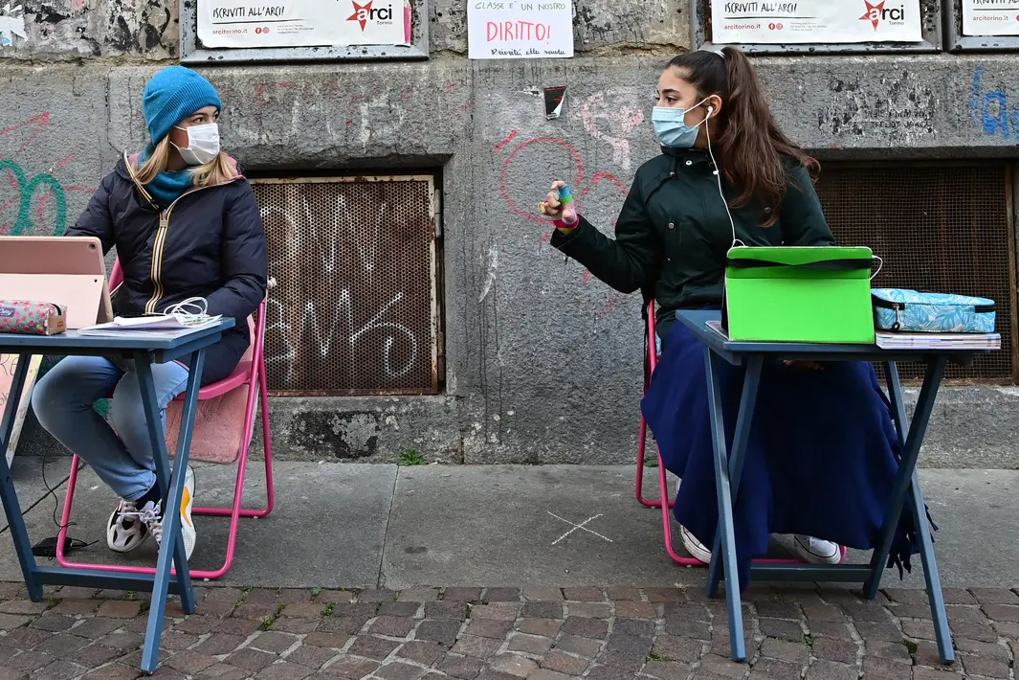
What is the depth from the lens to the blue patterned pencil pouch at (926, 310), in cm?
227.3
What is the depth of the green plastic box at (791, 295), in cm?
234.8
